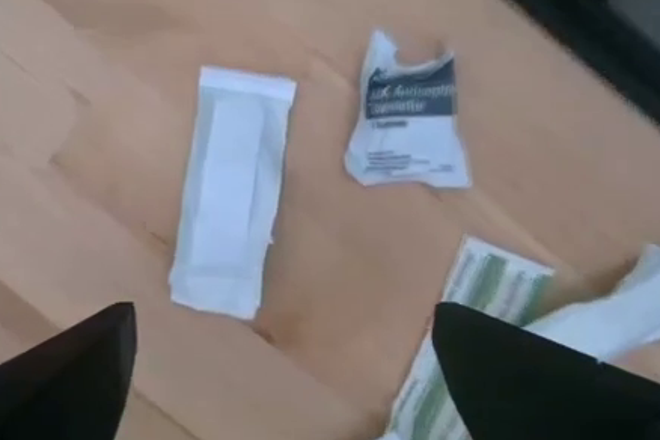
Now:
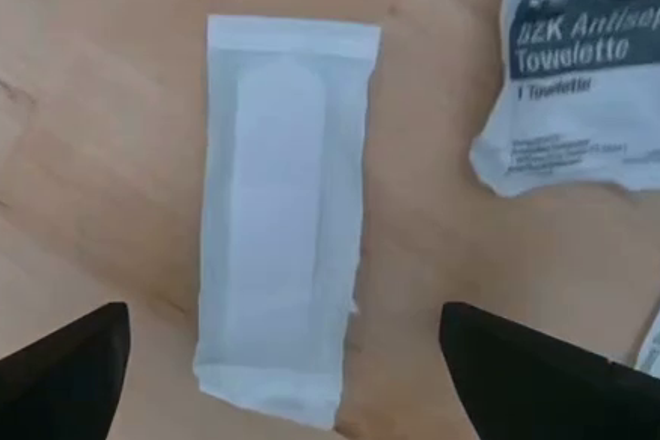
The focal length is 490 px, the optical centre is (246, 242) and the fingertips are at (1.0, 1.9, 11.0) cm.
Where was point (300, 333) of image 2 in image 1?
[237, 255]
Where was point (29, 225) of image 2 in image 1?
[75, 180]
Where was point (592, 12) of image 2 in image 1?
[404, 85]
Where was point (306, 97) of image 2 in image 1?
[253, 119]
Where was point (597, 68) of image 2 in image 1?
[408, 115]
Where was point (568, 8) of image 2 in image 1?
[393, 82]
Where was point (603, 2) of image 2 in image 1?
[411, 81]
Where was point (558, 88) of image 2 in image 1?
[390, 124]
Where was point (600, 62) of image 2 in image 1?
[409, 112]
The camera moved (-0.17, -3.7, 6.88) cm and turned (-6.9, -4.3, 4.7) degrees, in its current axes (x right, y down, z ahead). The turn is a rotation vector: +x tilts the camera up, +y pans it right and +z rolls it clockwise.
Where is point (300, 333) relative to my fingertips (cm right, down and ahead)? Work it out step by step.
In image 1: (237, 255)
Lens distortion: small
Without the rotation = (237, 255) rotated by (6.9, 4.3, -4.7) degrees = (273, 195)
Parallax in y = 195 - 333 = -138 px
Pixels from centre = 195 - 242 = -47 px
Depth = (focal length * move down - pixels from centre * move ahead) / parallax = (490 * (-3.7) - (-47) * 6.88) / (-138) = (-1813 - (-323.36)) / (-138) = -1489.64 / (-138) = 10.8 cm
Right of the camera = (x - centre x) * depth / focal length = (300 - 246) * 10.8 / 490 = 1.2 cm
Down from the camera = (y - centre y) * depth / focal length = (333 - 242) * 10.8 / 490 = 2.0 cm
Offset = (right, down, depth) - fingertips = (1.2, 2.0, 10.8) - (1.0, 1.9, 11.0) = (0.2, 0.1, -0.2) cm
Would the fingertips close on that exact spot? yes
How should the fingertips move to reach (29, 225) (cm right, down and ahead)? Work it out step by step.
In image 1: (75, 180)
Lens distortion: small
Without the rotation = (75, 180) rotated by (6.9, 4.3, -4.7) degrees = (105, 134)
Parallax in y = 134 - 225 = -91 px
Pixels from centre = 134 - 242 = -108 px
Depth = (focal length * move down - pixels from centre * move ahead) / parallax = (490 * (-3.7) - (-108) * 6.88) / (-91) = (-1813 - (-743.04)) / (-91) = -1069.96 / (-91) = 11.8 cm
Right of the camera = (x - centre x) * depth / focal length = (29 - 246) * 11.8 / 490 = -5.2 cm
Down from the camera = (y - centre y) * depth / focal length = (225 - 242) * 11.8 / 490 = -0.4 cm
Offset = (right, down, depth) - fingertips = (-5.2, -0.4, 11.8) - (1.0, 1.9, 11.0) = (-6.2, -2.3, 0.8) cm
Would the fingertips close on that exact spot? no
